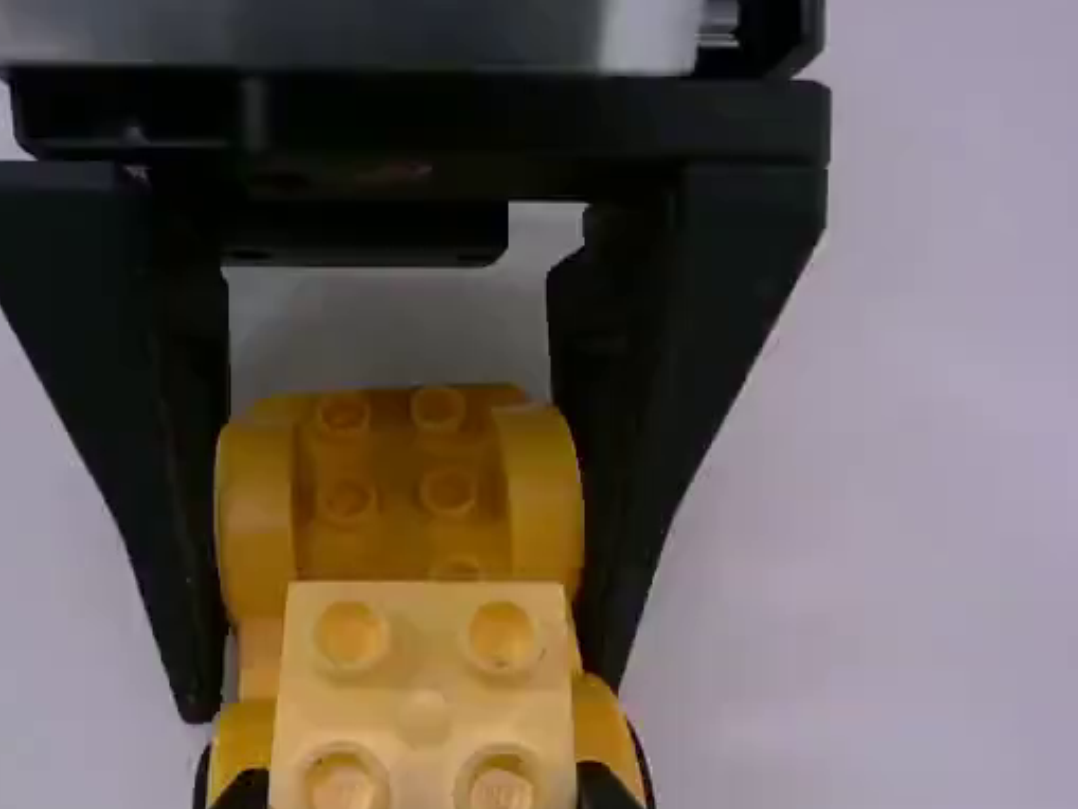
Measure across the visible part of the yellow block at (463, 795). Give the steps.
True size: about 3.1 cm
Opposite edges: (272, 795), (575, 795)
Apparent size = 575 - 272 = 303 px
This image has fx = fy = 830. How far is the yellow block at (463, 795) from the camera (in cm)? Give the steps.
Depth = focal length * true size / apparent size = 830 * 3.1 / 303 = 8.5 cm
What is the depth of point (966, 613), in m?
0.16
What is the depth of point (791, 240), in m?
0.10
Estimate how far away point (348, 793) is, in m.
0.09
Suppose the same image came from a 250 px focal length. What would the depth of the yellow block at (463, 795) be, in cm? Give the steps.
Depth = focal length * true size / apparent size = 250 * 3.1 / 303 = 2.6 cm
